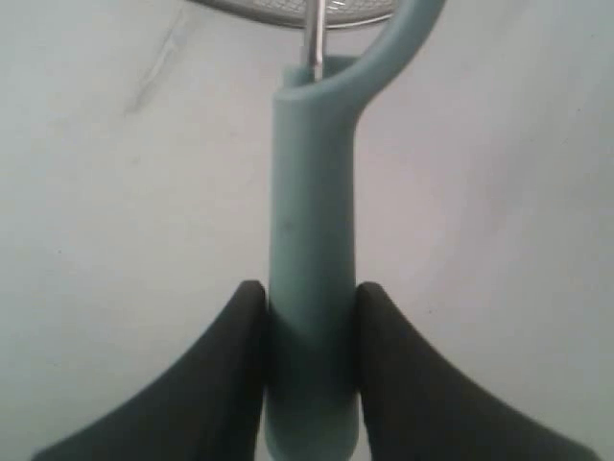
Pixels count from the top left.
Please determine how far apart point (440, 81) and point (37, 182) are. Measure in inches.
=> about 8.7 inches
Tell me how far into the scene point (42, 217) sits, measured from the camera. Measure in inches.
=> about 9.8 inches
Which is nearer to the camera, would you say: point (401, 328) or point (37, 182)?
=> point (401, 328)
Would you say point (589, 33) sits under 8.1 inches away from the camera? Answer yes or no.
=> no
Let me know the depth of point (229, 61). Measure in inches.
=> about 9.9 inches
Tell me the distance from the camera to point (330, 66). Measure in inches.
=> about 4.0 inches
How far is point (401, 328) to point (589, 33) in inches?
=> about 9.9 inches
